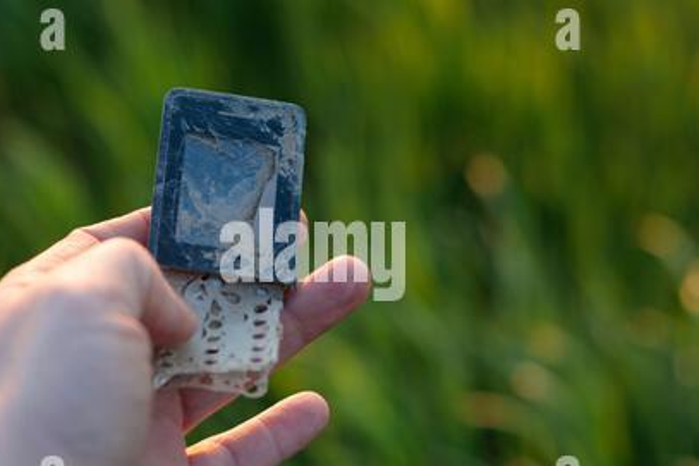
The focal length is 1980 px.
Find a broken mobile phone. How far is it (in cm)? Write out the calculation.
Position in the image: (215, 220)
Edge pixels: (222, 389), (229, 97)
Apparent size = √((229 − 222)² + (389 − 97)²) = 292 px
Real size ≈ 9.0 cm
Distance = focal length × real size ÷ apparent size = 1980 × 9.0 ÷ 292 = 61.0 cm
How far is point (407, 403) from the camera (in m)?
0.717
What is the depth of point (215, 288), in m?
0.606
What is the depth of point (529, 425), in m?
0.703
